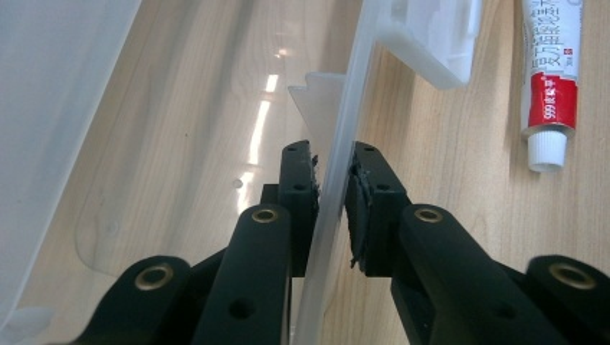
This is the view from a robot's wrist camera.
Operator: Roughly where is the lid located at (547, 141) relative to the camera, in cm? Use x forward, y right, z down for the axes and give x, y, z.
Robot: (14.3, 11.3, -1.4)
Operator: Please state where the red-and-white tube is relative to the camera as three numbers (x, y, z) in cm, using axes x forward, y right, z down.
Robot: (15.9, 12.7, -8.0)
